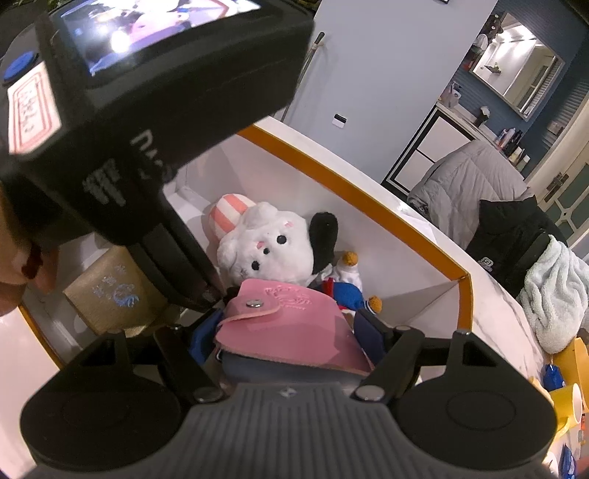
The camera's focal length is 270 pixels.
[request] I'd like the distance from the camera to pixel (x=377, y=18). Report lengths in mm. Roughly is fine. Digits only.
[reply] 1123
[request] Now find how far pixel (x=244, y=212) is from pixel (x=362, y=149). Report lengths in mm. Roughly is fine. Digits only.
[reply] 1726
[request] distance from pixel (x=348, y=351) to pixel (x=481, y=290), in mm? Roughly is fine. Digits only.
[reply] 426
